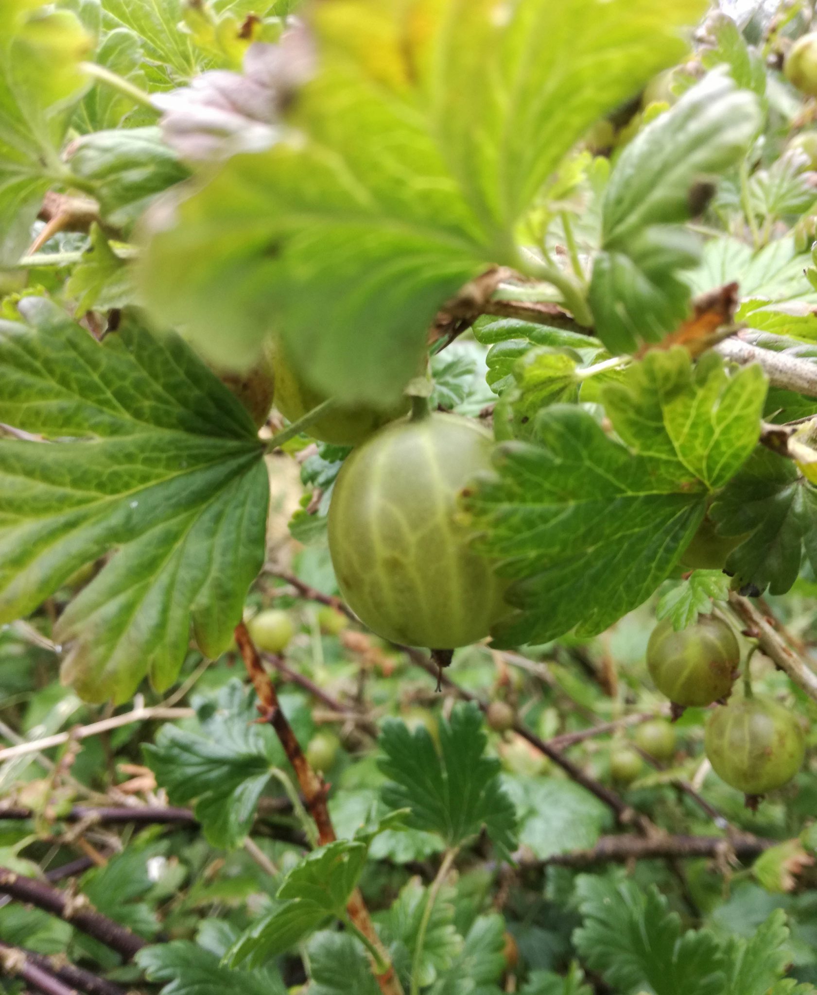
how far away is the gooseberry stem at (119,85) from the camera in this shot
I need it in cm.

10.1 cm

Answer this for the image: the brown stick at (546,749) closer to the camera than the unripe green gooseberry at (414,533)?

No

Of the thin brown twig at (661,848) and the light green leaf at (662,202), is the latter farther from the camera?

No

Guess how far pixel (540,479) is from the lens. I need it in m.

0.104 m

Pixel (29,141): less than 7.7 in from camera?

Yes

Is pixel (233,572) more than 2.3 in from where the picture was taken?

Yes

